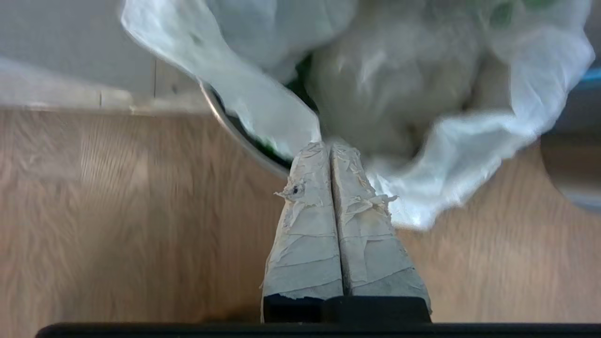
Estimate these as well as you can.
The trash bag near (262, 105) has a depth from the camera of 16 centimeters.
The surface at (31, 110) and the trash bag near (262, 105) sit about 63 centimeters from each other.
The surface at (123, 221) appears at a camera distance of 54 centimeters.
The distance from the camera to the surface at (496, 290) is 46 centimeters.
Of the surface at (550, 202) and the surface at (64, 166), the one with the larger depth is the surface at (64, 166).
In the real scene, the surface at (497, 220) and the surface at (64, 166) are separated by 75 centimeters, point to point.
The estimated depth of the surface at (31, 110) from the camera is 56 centimeters.
